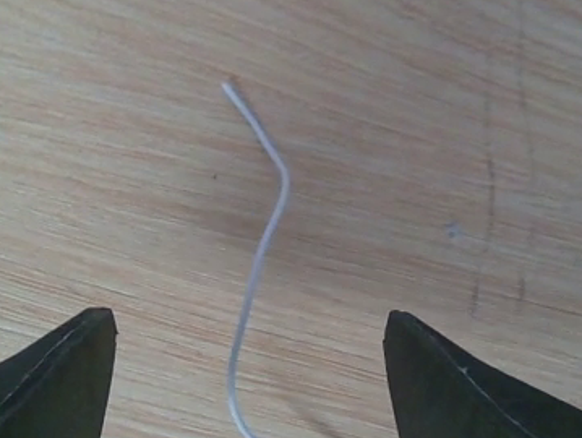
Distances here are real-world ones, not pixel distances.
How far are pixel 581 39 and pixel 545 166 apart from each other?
37 millimetres

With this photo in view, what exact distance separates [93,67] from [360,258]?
98 mm

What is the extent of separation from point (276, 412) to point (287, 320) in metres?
0.03

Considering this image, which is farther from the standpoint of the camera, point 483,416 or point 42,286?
point 42,286

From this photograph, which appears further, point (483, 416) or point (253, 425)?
point (253, 425)

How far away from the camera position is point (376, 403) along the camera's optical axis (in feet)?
0.60

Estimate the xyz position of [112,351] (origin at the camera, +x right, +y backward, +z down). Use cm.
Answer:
(-4.1, -14.3, 3.0)

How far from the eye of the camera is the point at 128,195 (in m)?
0.19

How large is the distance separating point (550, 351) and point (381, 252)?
0.06 m

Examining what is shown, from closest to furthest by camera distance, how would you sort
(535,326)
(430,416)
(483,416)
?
(483,416), (430,416), (535,326)

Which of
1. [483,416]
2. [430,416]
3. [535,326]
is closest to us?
[483,416]

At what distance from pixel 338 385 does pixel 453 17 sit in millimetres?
111

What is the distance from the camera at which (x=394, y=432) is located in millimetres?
181

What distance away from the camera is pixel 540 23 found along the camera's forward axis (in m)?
0.18

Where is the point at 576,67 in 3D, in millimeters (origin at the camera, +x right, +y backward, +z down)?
(81, -184, -43)

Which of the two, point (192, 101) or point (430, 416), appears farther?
point (192, 101)

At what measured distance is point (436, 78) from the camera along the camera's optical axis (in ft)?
0.61

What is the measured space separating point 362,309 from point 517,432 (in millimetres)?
106

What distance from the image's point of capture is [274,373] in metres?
0.18

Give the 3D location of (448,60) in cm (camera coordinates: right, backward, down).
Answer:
(4.5, -18.6, -4.5)

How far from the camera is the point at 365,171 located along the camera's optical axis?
0.18 metres

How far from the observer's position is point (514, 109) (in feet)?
0.60

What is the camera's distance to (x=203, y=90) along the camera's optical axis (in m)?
0.19
